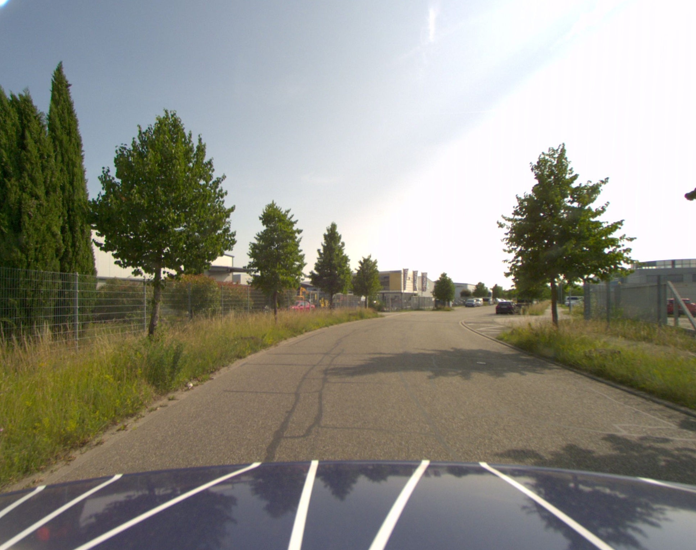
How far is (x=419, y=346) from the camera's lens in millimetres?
11068

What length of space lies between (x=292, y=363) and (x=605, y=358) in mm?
6803

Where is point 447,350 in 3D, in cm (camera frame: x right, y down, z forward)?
(299, 234, 1028)

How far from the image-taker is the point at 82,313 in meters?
8.22

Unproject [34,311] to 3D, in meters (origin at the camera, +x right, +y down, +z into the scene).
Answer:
(-7.28, 0.84, 6.85)

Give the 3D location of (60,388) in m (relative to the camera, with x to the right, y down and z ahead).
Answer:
(-3.99, 1.56, 4.06)

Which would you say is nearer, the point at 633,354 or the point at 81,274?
the point at 633,354

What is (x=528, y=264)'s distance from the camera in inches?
395

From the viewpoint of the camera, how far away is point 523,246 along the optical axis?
1093cm

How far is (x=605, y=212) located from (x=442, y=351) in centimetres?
525

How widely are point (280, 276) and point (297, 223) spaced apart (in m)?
2.85

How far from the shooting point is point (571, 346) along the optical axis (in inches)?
351

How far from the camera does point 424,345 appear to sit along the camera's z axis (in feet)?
37.2

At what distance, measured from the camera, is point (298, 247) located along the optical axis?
15.1m

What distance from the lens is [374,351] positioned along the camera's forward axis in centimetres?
986

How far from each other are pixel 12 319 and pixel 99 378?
4.28 metres

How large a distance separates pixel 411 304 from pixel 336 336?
3538 cm

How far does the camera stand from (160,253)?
6.28 meters

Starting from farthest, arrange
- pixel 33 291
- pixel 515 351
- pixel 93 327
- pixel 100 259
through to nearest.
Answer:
pixel 515 351
pixel 93 327
pixel 33 291
pixel 100 259

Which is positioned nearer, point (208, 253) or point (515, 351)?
point (208, 253)

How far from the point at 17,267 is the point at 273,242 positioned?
27.1 feet

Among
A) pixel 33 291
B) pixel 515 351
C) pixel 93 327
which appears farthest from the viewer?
pixel 515 351

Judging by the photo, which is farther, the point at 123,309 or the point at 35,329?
the point at 123,309
